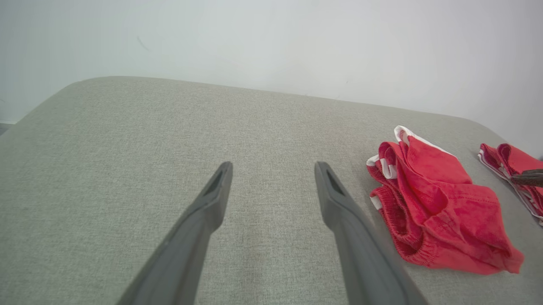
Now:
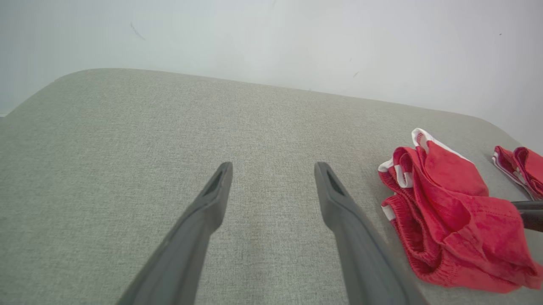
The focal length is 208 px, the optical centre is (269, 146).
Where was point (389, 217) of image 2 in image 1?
[377, 207]
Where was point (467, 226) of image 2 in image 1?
[445, 209]
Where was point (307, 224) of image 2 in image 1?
[301, 212]
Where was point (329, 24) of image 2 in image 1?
[322, 33]
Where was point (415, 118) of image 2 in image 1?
[405, 120]
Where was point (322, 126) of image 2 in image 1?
[316, 126]
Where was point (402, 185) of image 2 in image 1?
[387, 177]
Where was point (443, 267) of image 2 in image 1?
[424, 248]
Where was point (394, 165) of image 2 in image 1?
[380, 159]
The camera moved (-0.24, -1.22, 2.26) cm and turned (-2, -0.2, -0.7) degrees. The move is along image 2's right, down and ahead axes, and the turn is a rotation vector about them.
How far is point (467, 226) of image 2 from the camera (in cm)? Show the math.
In image 1: (445, 209)
Lens distortion: too large to triangulate
Depth by eye ≈ 16.3 cm
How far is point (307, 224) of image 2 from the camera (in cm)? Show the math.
In image 1: (301, 212)
Lens distortion: small
With the camera's turn undone = (301, 212) rotated by (2, 0.2, 0.7) degrees = (301, 205)
Disparity in y = 205 − 224 = -19 px
Pixels from centre = 205 − 146 = 59 px
Depth = (focal length × move down − pixels from centre × move ahead) / disparity = (208 × (-1.22) − 59 × 2.26) / (-19) = (-253.76 − 133.34) / (-19) = -387.1 / (-19) = 20.4 cm
